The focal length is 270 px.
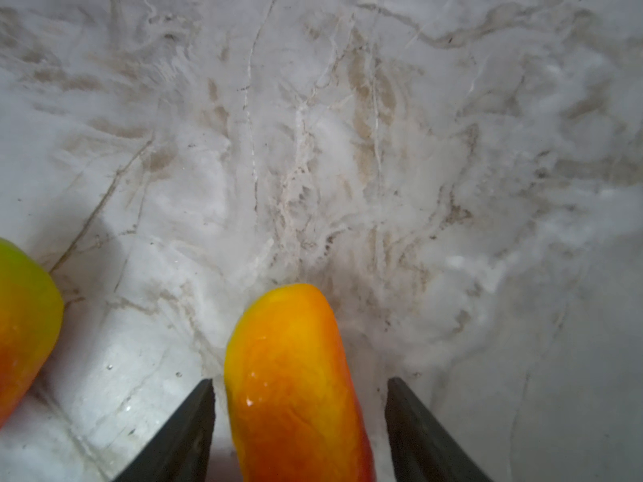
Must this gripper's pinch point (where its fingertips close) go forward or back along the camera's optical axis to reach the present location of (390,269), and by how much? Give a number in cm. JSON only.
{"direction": "forward", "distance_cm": 3.0}

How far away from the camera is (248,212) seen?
120mm

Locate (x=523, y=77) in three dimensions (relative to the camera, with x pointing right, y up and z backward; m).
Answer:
(0.099, 0.076, -0.141)

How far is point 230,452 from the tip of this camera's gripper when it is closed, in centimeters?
4.6

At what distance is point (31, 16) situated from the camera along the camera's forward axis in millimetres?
118

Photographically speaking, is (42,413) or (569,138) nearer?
(42,413)

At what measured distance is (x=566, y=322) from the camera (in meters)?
0.131

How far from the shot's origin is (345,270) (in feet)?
0.402

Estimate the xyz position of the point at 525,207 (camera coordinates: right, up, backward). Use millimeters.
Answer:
(95, 15, -135)

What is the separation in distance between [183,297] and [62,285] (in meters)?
0.052

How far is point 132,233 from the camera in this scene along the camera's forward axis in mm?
114

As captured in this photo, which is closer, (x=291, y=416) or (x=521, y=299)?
(x=291, y=416)

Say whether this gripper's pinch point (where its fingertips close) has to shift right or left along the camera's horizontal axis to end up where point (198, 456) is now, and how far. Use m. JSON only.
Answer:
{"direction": "left", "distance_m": 0.028}

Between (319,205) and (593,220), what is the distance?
0.130m

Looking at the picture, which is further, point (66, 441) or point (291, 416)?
point (66, 441)

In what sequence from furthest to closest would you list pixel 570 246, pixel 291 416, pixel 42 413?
pixel 570 246 → pixel 42 413 → pixel 291 416

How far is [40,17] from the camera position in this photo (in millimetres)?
118

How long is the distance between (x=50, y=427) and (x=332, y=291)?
0.417 ft

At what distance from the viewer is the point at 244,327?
3.61 inches

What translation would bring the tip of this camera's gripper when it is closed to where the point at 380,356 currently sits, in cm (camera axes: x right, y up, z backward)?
(3.3, 0.3, -2.6)

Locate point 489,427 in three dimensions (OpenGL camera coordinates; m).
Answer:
(0.071, -0.075, -0.122)

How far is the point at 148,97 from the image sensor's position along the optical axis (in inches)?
4.74

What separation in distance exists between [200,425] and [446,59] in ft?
0.581

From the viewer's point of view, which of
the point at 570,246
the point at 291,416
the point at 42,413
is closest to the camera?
the point at 291,416

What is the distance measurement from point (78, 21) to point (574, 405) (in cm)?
28.1

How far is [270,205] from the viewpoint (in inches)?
4.79

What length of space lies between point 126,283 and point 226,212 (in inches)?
2.03
